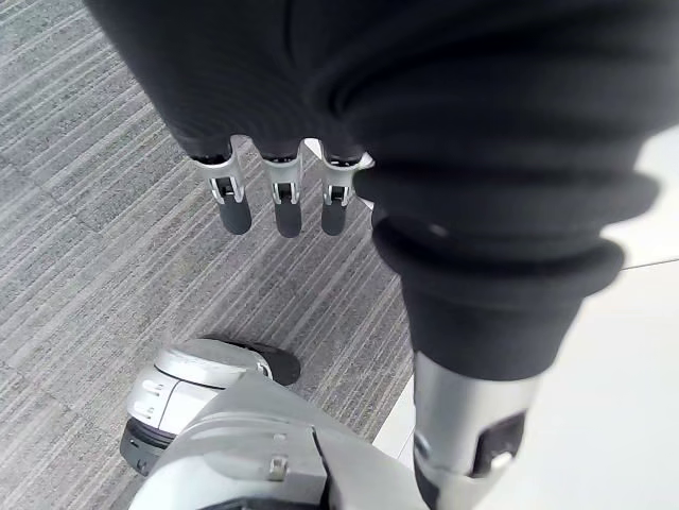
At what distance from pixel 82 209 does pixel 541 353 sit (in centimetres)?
62.8

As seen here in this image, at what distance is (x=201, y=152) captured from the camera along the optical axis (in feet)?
0.393

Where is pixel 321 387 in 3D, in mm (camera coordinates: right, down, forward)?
(-49, 230, 602)

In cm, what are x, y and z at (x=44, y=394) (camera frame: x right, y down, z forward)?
(-42.4, 18.2, 44.5)

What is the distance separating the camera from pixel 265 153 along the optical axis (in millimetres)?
145

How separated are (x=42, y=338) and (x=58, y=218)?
0.176 metres

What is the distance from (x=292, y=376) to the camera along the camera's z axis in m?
0.578

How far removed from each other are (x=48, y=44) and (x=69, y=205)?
0.893ft

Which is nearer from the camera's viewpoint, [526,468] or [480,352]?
[480,352]

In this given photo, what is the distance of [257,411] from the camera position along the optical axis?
0.461 ft

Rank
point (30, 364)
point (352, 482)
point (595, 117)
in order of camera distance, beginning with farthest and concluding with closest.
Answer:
point (30, 364), point (352, 482), point (595, 117)

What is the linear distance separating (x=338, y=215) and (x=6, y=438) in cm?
56.2

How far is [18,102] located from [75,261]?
0.261 metres

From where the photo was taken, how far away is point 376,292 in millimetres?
678

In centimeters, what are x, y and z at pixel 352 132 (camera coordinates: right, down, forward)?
(0.1, -3.0, 7.2)

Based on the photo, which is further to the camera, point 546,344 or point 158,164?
point 158,164

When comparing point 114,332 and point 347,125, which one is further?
point 114,332

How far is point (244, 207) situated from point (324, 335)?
18.19 inches

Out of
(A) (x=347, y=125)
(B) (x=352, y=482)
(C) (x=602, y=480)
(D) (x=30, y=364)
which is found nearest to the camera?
(A) (x=347, y=125)

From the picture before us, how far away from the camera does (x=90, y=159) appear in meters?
0.511

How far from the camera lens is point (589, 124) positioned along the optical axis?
0.050m

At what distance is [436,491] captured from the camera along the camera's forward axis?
73mm

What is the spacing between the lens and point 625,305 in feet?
1.379
